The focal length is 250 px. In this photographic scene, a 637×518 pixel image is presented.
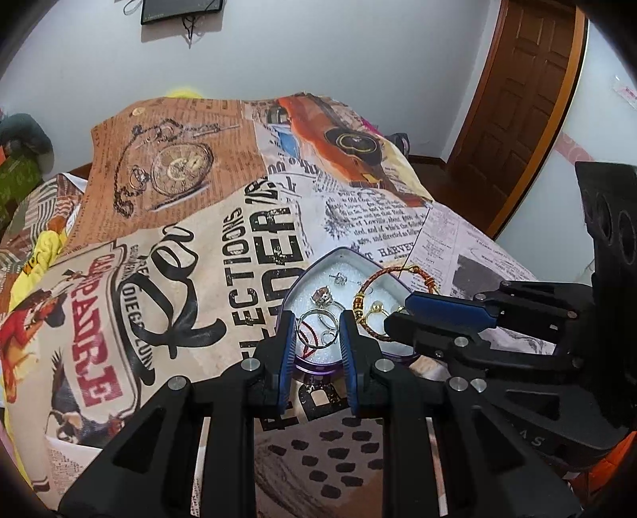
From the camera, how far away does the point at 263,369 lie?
77 mm

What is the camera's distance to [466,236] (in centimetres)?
27.5

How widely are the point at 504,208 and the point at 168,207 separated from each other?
4.297 ft

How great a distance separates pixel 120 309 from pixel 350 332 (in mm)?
183

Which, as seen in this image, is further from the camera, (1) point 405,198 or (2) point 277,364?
(1) point 405,198

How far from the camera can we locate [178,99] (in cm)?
48.1

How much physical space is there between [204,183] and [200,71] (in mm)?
1006

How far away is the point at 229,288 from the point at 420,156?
2123mm

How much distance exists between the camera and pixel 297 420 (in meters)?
0.121

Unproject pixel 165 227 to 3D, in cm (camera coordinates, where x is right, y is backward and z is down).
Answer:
(-23.3, -31.8, -4.5)

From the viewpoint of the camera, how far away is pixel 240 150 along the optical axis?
396 mm

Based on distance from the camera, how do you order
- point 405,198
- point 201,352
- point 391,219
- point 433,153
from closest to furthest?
point 201,352, point 391,219, point 405,198, point 433,153

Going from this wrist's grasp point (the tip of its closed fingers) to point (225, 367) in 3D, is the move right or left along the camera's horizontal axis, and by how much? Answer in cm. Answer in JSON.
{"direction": "left", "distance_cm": 5.8}

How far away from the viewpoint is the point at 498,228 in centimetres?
99.1

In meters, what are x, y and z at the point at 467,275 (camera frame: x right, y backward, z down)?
(0.158, -0.226, 0.019)

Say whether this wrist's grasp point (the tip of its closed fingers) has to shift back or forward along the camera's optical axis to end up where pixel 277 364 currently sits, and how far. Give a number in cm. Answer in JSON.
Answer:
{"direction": "back", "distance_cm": 4.9}

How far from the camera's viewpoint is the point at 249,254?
7.80 inches

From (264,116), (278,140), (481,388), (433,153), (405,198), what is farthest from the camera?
(433,153)

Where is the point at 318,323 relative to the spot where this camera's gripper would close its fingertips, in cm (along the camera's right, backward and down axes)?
(0.0, -2.2, 0.8)

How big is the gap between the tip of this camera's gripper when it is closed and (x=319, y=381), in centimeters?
4.7

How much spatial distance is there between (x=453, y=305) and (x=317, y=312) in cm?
8.5

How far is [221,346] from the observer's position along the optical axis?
14.2 cm

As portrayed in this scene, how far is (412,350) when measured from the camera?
0.145 m

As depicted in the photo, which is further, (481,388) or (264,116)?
(264,116)

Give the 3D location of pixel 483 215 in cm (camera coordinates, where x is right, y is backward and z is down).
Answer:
(127.0, -156.2, -31.7)

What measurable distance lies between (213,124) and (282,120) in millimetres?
216

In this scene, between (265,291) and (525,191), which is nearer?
(265,291)
